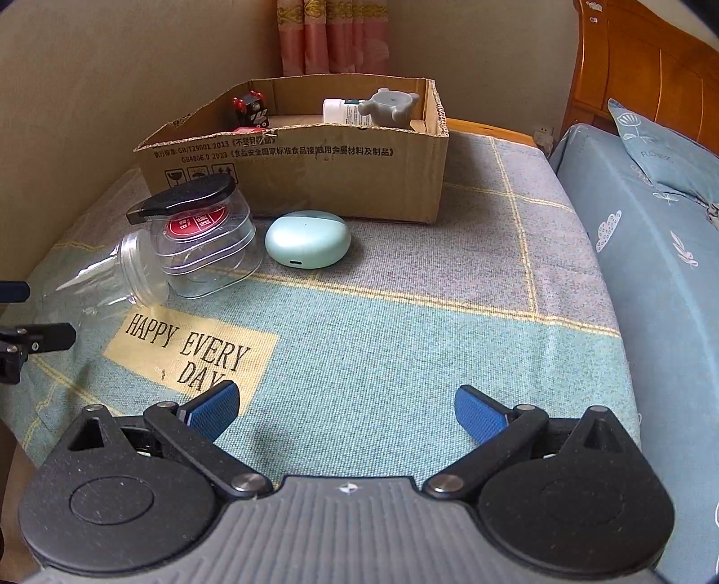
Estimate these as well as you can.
Input: Please compute the straight-line distance between point (522, 117) and point (595, 346). Answer in millimetres. Leave out the unit.
Output: 1362
Input: What depth does the camera see point (85, 192) at? Answer in millimetres. Leave out the unit.
Output: 325
Input: From the camera, how far is point (522, 117)? Answer in millimetres. Leave out the unit.
Output: 1097
Input: What's the straight distance from point (394, 264) over to point (485, 375)? Answer in millimetres. Leave out the unit.
Output: 98
Input: So how far is point (436, 460) from point (85, 192)? Answer in millimetres. Leave out the unit.
Output: 485
Input: Estimate the distance between the camera and point (394, 264). Answer in millimetres. Leave out the unit.
Output: 229
Input: What distance separates point (595, 346) from the camera? Answer in millimetres. Leave out the unit.
Output: 178
Input: What's the distance from my viewpoint to point (485, 375)? Answer in millimetres. Leave out the unit.
Output: 172
